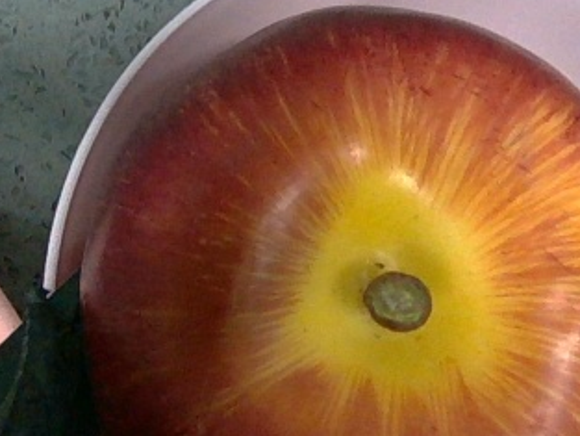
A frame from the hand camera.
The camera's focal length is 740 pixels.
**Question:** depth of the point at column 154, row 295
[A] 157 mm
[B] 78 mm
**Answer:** B

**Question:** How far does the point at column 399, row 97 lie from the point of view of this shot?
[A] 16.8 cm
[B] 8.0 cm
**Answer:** B

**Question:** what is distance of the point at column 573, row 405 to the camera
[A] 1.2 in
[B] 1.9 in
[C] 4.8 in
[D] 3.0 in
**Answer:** D

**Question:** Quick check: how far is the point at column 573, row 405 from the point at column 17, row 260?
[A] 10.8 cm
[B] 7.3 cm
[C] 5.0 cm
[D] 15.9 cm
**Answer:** A

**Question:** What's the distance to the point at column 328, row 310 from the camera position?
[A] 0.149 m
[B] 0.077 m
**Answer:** B

